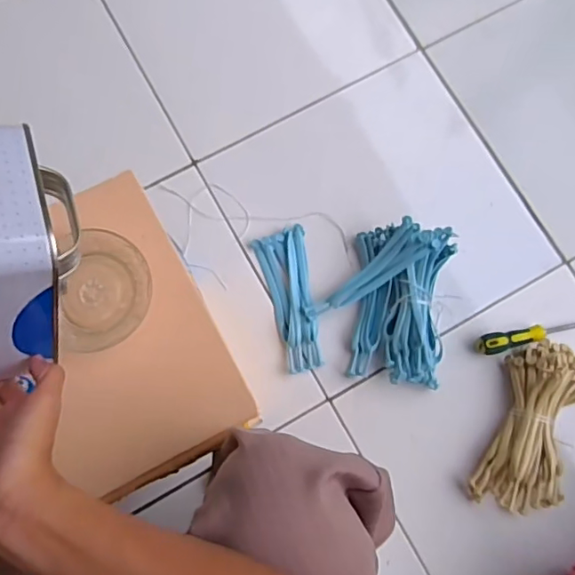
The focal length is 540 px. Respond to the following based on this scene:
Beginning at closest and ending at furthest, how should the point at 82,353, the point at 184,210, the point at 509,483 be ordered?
the point at 82,353 < the point at 509,483 < the point at 184,210

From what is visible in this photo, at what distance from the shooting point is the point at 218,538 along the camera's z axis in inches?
13.36

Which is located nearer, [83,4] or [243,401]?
[243,401]

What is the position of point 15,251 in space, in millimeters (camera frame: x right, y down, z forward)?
(-144, -19, 292)

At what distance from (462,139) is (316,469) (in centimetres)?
61.2

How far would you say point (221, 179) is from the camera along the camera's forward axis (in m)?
0.81

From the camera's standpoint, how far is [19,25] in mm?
858

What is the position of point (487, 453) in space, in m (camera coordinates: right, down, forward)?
(0.260, 0.216, 0.699)

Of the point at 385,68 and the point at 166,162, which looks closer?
the point at 385,68

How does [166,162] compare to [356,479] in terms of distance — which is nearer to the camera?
[356,479]

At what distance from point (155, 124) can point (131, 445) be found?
64.1cm

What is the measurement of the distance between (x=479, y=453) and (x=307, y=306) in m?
0.30

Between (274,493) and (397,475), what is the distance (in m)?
0.42

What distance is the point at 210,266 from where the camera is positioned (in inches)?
30.59

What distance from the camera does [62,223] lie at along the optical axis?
0.51m

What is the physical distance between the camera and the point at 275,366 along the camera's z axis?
2.436ft

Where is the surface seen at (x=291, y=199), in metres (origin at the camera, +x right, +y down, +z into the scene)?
(0.007, -0.130, 0.804)

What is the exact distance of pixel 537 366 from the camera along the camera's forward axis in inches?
27.41

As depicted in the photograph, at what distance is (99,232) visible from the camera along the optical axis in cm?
51.4

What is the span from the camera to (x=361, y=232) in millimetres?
771

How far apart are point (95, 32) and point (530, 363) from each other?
2.738 ft

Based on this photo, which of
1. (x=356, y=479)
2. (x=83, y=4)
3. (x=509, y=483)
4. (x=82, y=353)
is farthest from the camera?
(x=83, y=4)

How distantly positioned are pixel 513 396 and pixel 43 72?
2.836 feet
